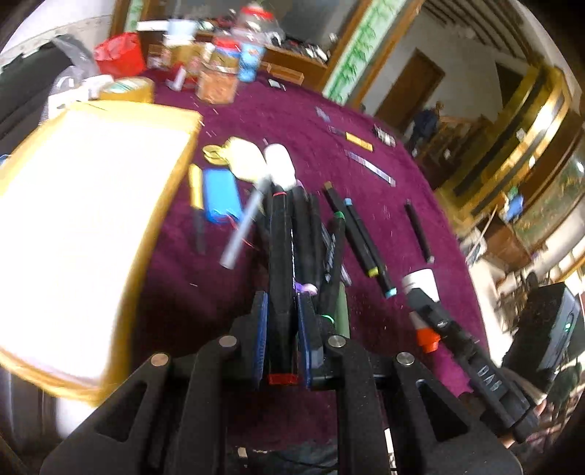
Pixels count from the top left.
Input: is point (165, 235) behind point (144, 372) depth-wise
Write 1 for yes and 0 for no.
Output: 1
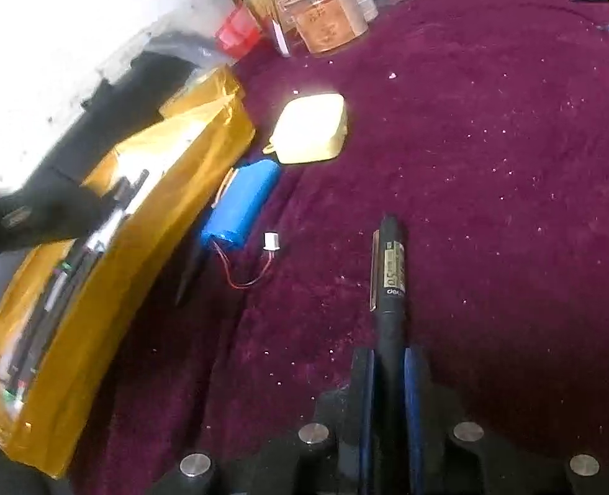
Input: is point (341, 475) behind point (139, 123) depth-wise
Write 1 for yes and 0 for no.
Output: 0
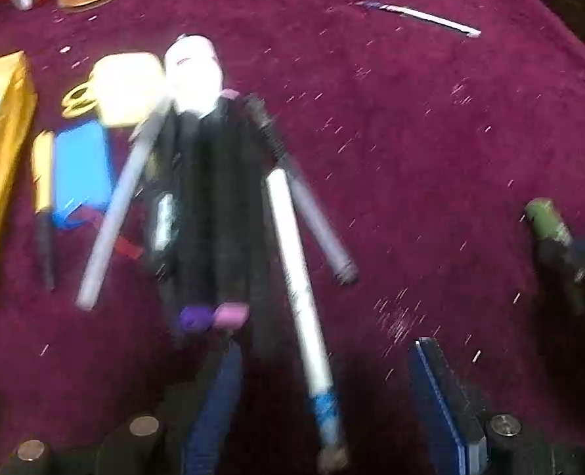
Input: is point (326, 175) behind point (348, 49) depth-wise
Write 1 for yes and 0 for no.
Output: 0
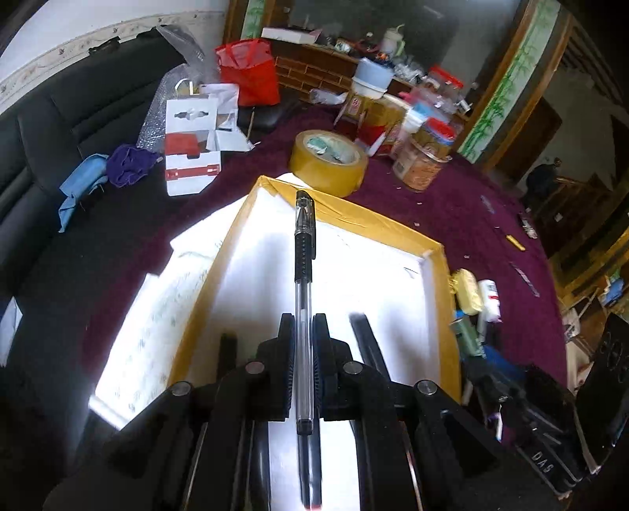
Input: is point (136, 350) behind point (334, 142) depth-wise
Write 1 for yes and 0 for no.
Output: 0
